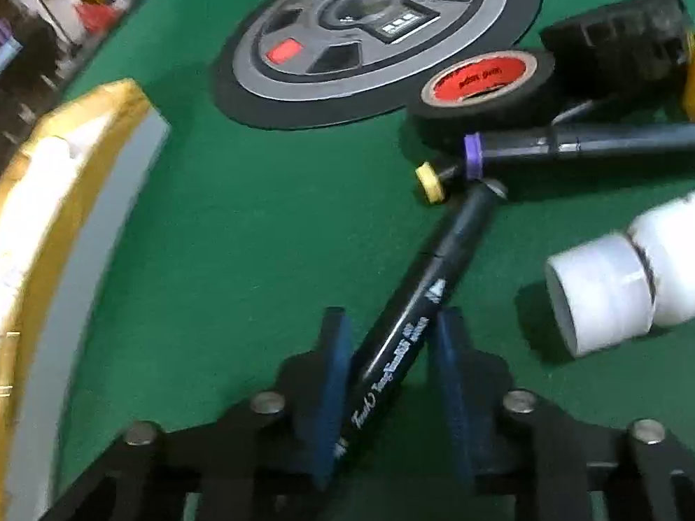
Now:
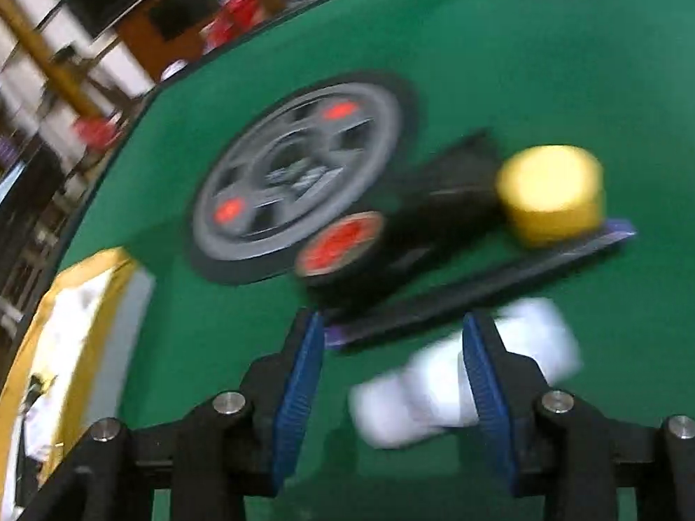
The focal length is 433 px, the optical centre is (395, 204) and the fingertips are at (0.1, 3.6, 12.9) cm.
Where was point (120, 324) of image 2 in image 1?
[118, 174]
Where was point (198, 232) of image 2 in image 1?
[241, 69]
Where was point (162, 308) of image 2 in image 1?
[177, 159]
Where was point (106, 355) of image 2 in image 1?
[96, 208]
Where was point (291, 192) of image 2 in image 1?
[372, 36]
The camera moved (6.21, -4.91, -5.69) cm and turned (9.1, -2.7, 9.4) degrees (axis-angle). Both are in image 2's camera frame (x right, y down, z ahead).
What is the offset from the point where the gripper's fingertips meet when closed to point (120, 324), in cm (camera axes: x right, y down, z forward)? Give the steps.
In image 1: (118, 174)
Lens distortion: too large to triangulate
Depth by eye: about 27.0 cm
Right of the camera: about -20.8 cm
Down from the camera: about 9.0 cm
Offset = (right, down, depth) - fingertips = (-20.8, 9.0, 27.0) - (0.1, 3.6, 12.9) = (-20.9, 5.4, 14.1) cm
If I closed now, would that point be between the fingertips? no
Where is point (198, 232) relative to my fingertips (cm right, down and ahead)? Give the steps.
In image 1: (241, 69)
Lens distortion: too large to triangulate
Depth by eye: about 33.5 cm
Right of the camera: about -16.5 cm
Down from the camera: about 2.3 cm
Offset = (right, down, depth) - fingertips = (-16.5, 2.3, 33.5) - (0.1, 3.6, 12.9) = (-16.6, -1.3, 20.6) cm
If I closed now, would that point be between the fingertips? no
